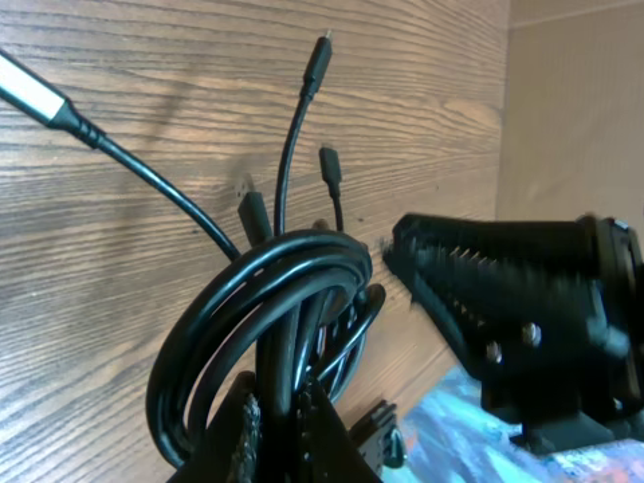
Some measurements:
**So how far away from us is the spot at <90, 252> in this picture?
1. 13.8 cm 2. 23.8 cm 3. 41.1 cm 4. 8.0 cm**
2.

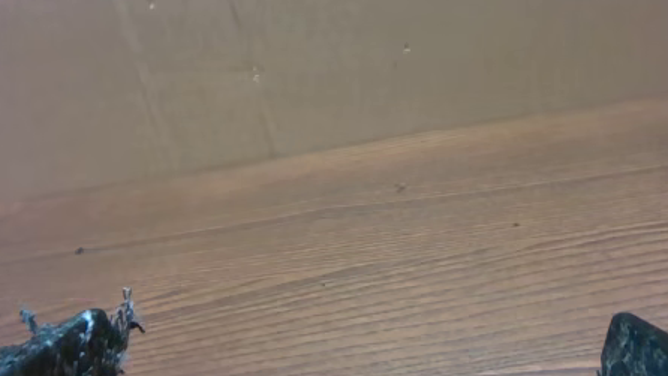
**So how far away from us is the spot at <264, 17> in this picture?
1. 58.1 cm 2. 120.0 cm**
1.

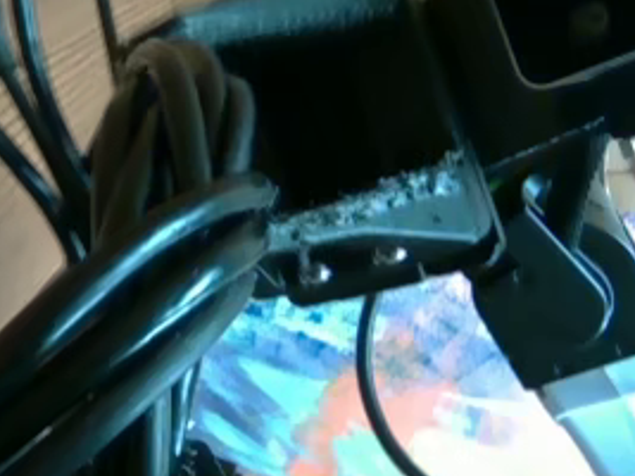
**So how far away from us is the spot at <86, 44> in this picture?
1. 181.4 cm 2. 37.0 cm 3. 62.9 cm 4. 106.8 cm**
3.

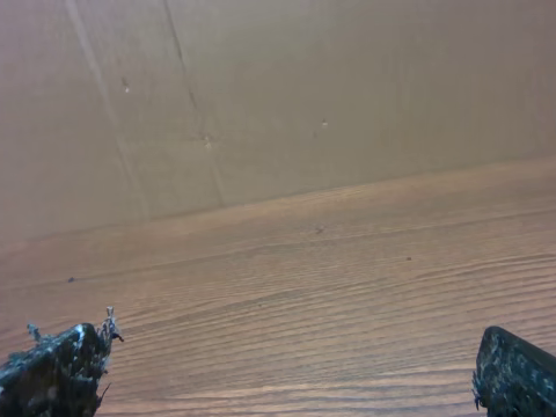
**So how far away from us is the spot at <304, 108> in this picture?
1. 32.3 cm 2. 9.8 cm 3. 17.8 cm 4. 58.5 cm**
4.

